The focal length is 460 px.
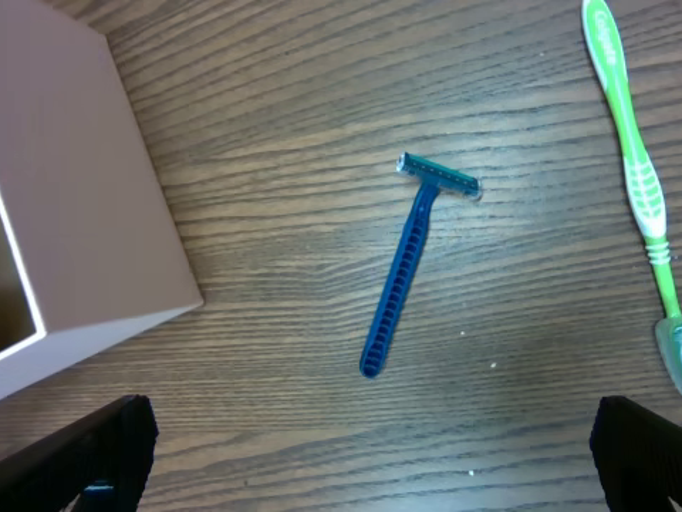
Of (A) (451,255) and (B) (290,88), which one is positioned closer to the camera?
(A) (451,255)

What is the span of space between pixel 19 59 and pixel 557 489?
0.334 meters

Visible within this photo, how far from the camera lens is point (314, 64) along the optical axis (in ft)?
0.848

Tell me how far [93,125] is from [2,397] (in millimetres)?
196

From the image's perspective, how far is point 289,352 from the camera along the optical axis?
26.4 cm

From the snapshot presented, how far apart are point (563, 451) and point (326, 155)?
194mm

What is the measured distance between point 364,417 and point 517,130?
0.170 m

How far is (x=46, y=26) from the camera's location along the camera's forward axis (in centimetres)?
25.5

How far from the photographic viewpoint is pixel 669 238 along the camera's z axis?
0.203 meters

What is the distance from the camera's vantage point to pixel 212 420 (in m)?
0.280

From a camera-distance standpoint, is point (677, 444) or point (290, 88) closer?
point (677, 444)

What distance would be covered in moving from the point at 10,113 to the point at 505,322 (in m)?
0.247

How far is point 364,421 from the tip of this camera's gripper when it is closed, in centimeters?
16.5

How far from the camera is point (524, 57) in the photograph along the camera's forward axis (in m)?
0.223

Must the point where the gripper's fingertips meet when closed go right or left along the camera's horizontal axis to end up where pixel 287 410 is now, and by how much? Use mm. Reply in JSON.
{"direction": "left", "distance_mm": 35}

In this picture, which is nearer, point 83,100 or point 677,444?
point 677,444

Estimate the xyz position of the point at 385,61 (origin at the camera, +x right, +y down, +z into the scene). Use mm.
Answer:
(24, -104, 245)

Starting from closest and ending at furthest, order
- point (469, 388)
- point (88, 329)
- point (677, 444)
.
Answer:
point (677, 444) → point (88, 329) → point (469, 388)

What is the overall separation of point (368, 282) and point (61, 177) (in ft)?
0.512

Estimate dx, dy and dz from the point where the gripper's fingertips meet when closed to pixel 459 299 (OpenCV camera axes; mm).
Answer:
(56, -12, 139)

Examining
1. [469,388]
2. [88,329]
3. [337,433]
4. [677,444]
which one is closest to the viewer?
[677,444]

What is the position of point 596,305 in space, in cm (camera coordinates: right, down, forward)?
(12.2, 2.3, 21.3)

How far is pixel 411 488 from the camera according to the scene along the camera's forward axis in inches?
9.53

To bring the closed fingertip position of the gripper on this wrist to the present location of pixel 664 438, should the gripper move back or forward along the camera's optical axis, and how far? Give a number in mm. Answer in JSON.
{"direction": "back", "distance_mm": 25}

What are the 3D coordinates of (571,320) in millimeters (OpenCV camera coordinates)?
(112, 31, 216)

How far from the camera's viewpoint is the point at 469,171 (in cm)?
23.2

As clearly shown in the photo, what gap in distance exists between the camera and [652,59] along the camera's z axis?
204mm
